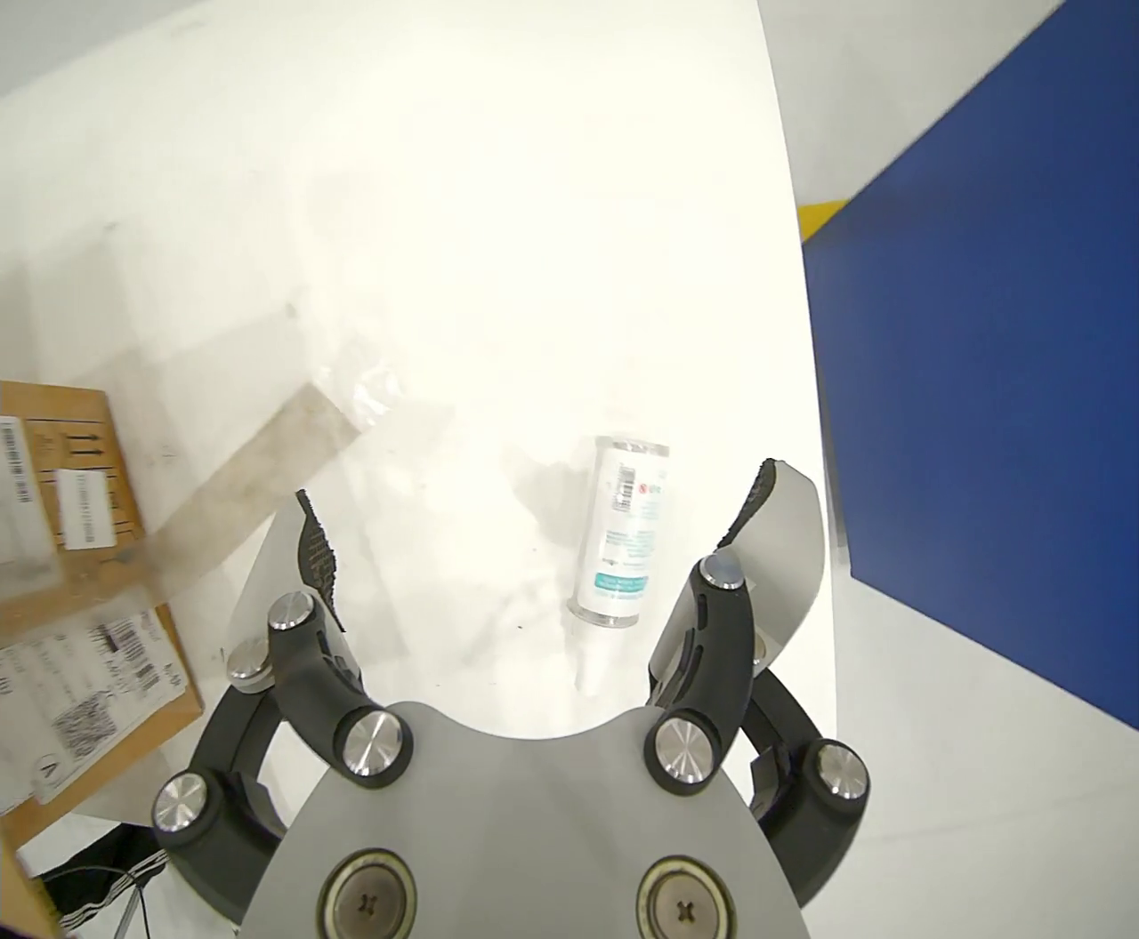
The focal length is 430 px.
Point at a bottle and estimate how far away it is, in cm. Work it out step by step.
Location: (623, 533)
Edges: (602, 626), (637, 441)
Size in pixels = sqrt((637 - 602)**2 + (626 - 441)**2) = 188 px
Actual size ~ 9.4 cm
Depth = focal length * actual size / size in pixels = 430 * 9.4 / 188 = 21.5 cm
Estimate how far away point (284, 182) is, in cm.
26.1
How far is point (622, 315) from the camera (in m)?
0.24
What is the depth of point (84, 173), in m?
0.28
